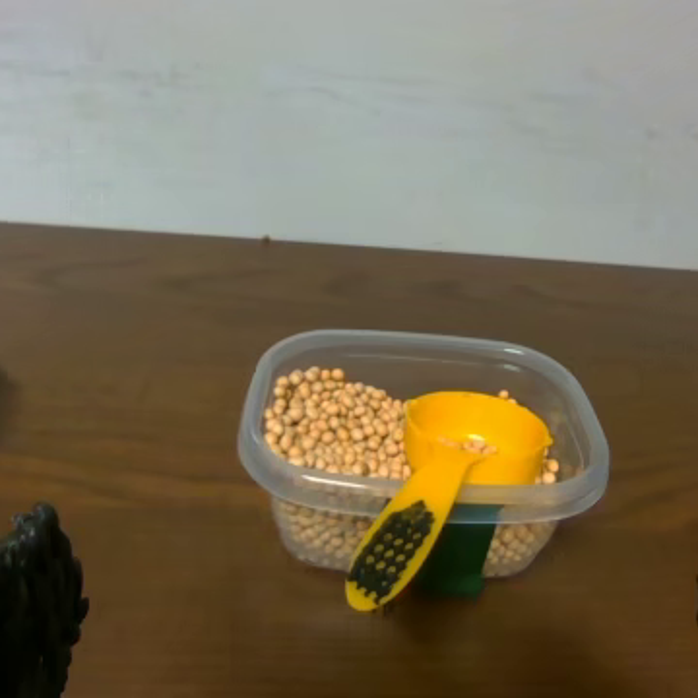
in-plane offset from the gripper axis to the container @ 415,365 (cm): 2.0 right, 7.5 down
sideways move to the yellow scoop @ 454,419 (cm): 3.8 right
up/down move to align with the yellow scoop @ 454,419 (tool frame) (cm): 9.1 down
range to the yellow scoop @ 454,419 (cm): 31.1
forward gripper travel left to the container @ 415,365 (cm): 22.4
